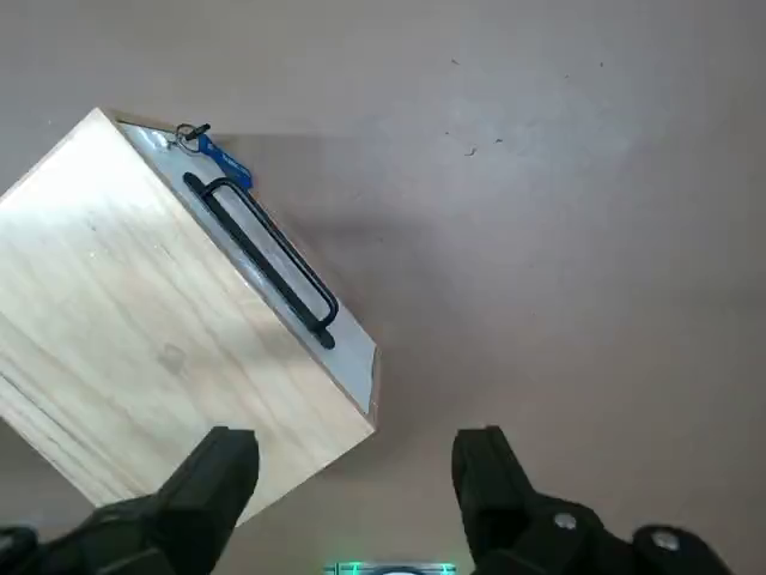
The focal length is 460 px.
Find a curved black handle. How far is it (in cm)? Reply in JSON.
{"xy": [317, 326], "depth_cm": 43.4}
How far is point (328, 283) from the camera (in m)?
0.594
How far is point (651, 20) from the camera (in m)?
0.514
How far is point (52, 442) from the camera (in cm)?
42.1
